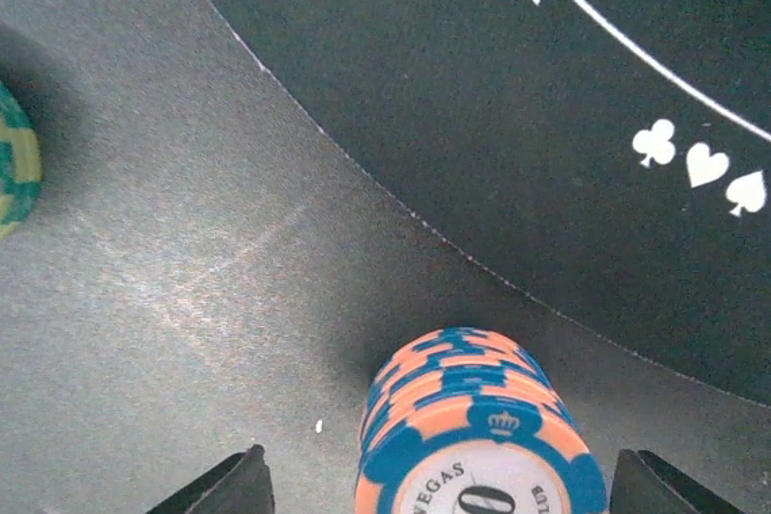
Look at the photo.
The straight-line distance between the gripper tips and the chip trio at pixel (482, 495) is 17 mm.
